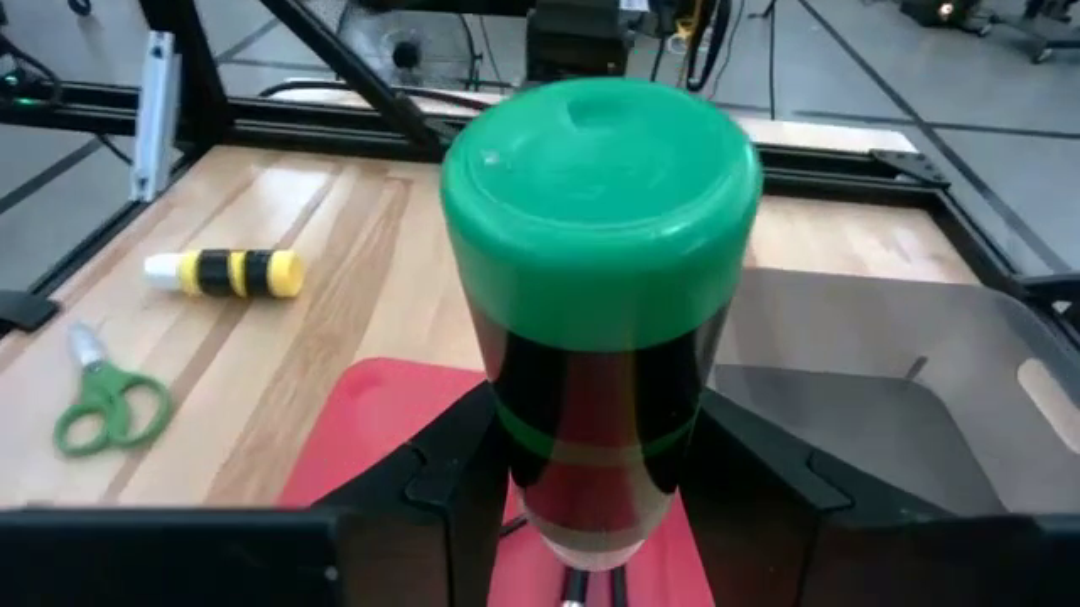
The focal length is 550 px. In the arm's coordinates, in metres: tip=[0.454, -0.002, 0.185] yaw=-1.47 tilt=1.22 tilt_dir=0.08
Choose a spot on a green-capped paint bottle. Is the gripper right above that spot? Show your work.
Green-capped paint bottle: at (599, 253)
Where the gripper would land: (593, 398)
Gap right in the image ≈ -0.008 m
Gap up in the image ≈ -0.028 m (measured in the arm's xy plane; from this camera angle, the point appears above the landing spot)
Image right, in the arm's axes = (cos(yaw), sin(yaw)) = (cos(-1.47), sin(-1.47)) = (0.101, -0.995)
Image up, in the arm's axes = (-sin(yaw), cos(yaw)) = (0.995, 0.101)
Move = gap right × image right + gap up × image up = -0.008 × (0.101, -0.995) + (-0.028) × (0.995, 0.101) = (-0.029, 0.005) m
New position = tip + move = (0.454, -0.002) + (-0.029, 0.005) = (0.425, 0.003) m
Length of the move = √((-0.029)² + 0.005²) = 0.029 m
Lined up (within 0.02 m)? 0.029 ≥ 0.02, so no
